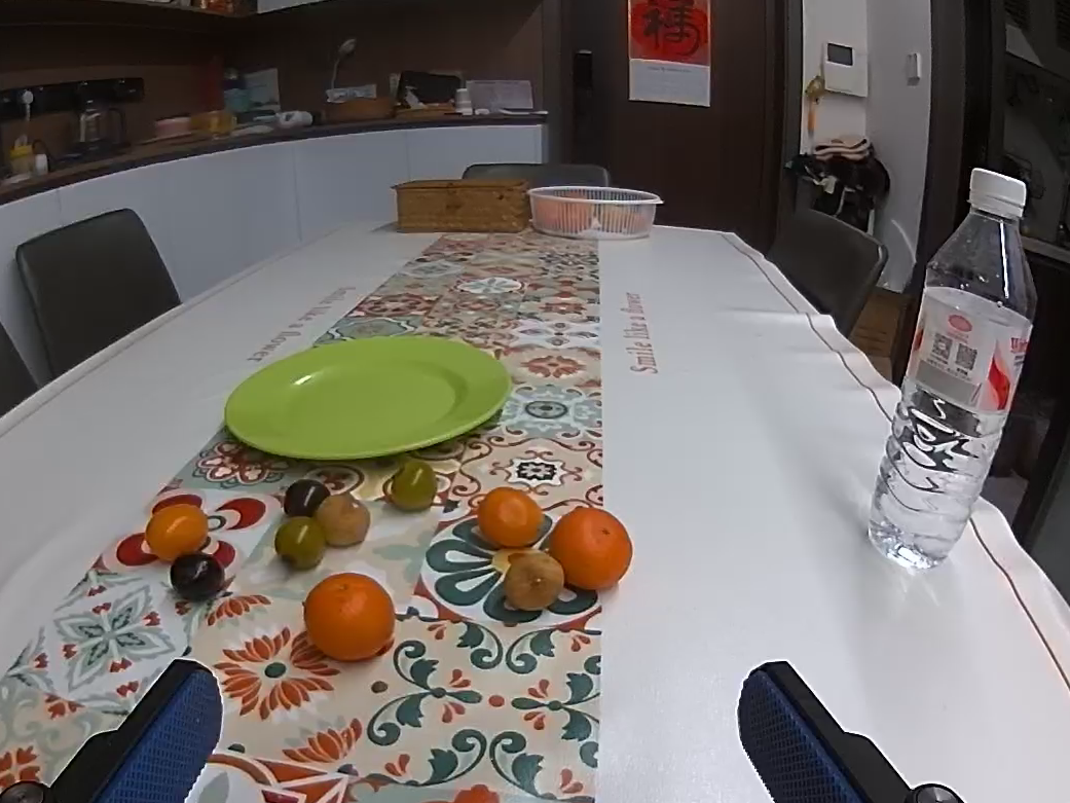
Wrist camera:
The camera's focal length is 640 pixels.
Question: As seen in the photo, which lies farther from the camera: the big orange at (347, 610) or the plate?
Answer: the plate

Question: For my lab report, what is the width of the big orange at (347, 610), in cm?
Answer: around 4 cm

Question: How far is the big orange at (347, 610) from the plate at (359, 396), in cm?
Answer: around 27 cm

